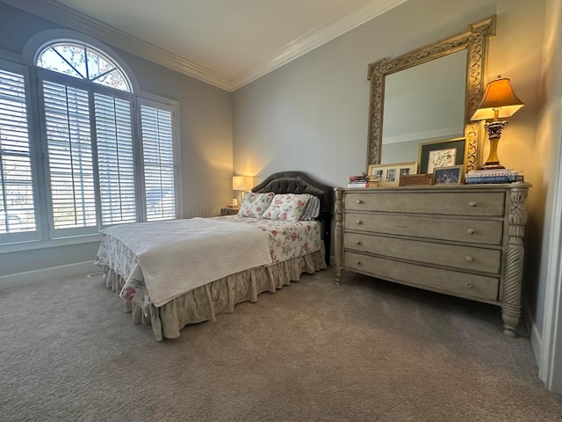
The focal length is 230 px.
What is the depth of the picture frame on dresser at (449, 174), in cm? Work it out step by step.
Opposite edges: (433, 175), (462, 174)
Physical span ≈ 25.1 cm
Span in the image = √((462 - 433)² + (175 - 174)²) = 29 px
Distance from the camera = focal length · physical span / span in the image = 230 · 25.1 / 29 = 199.1 cm
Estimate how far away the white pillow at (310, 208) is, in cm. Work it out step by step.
Opposite edges: (317, 196), (307, 220)
Physical span ≈ 33.3 cm
Span in the image = √((317 - 307)² + (220 - 196)²) = 26 px
Distance from the camera = focal length · physical span / span in the image = 230 · 33.3 / 26 = 294.6 cm
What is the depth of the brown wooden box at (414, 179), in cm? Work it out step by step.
Opposite edges: (399, 180), (432, 179)
Physical span ≈ 29.2 cm
Span in the image = √((432 - 399)² + (180 - 179)²) = 33 px
Distance from the camera = focal length · physical span / span in the image = 230 · 29.2 / 33 = 203.5 cm
